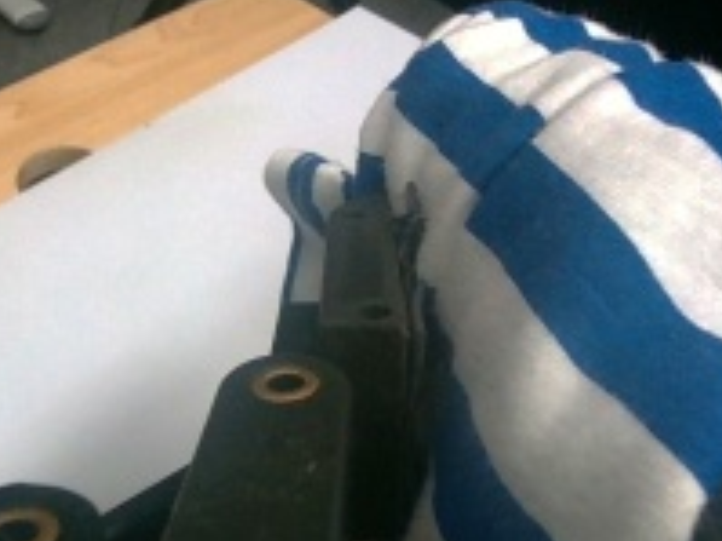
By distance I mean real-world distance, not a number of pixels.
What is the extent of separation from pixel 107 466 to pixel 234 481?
10.91 inches

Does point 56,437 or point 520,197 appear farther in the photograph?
point 56,437

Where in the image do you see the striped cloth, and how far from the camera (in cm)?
(607, 328), 6.7 cm

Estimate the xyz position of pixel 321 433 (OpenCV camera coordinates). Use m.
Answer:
(-0.003, 0.014, 0.069)

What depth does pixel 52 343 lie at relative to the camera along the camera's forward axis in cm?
34.8

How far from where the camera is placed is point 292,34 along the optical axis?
56.2 cm

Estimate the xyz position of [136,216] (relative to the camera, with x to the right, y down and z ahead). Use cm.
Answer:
(-11.5, -2.8, 40.3)

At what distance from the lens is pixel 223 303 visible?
0.378 meters

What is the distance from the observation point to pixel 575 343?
0.068m

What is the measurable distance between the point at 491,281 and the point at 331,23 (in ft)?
1.641

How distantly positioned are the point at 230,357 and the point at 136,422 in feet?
0.167

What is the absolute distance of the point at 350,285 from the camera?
0.289 feet

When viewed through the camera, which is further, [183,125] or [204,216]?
[183,125]

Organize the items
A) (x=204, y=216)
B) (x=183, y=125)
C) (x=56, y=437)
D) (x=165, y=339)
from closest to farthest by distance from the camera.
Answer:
(x=56, y=437) < (x=165, y=339) < (x=204, y=216) < (x=183, y=125)

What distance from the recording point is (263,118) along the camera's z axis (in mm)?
470

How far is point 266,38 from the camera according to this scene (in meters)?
0.555

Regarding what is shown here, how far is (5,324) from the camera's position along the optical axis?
13.80 inches

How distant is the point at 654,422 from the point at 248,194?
377mm
